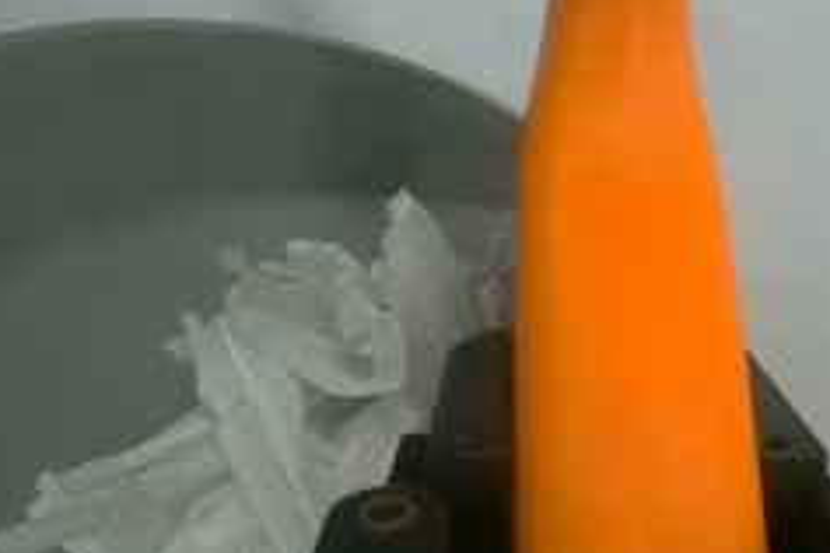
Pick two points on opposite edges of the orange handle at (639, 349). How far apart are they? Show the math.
Real size ≈ 2.3 cm
Endpoints: (519, 354), (740, 346)
Size in the image = √((740 − 519)² + (354 − 346)²) = 221 px
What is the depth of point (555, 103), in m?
0.090
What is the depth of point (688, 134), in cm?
8.8
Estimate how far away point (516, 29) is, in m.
0.190
